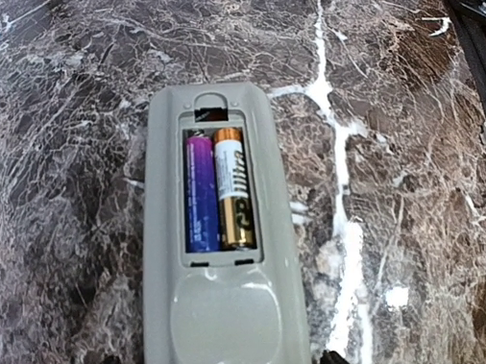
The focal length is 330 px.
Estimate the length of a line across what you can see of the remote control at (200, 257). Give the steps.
True size ≈ 4.6 cm
Opposite edges: (143, 261), (295, 252)
Apparent size = √((295 - 143)² + (261 - 252)²) = 152 px
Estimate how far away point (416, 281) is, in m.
0.111
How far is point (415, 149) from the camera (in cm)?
13.9
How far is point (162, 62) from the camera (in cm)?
16.0
